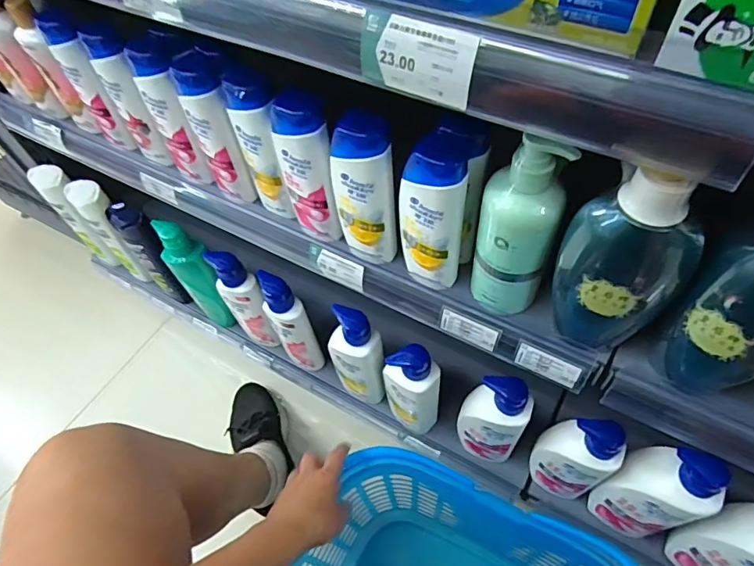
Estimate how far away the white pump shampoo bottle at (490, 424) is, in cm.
62.7
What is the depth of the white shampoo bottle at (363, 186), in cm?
45.2
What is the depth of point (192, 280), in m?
0.727
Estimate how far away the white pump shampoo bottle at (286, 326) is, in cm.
71.4
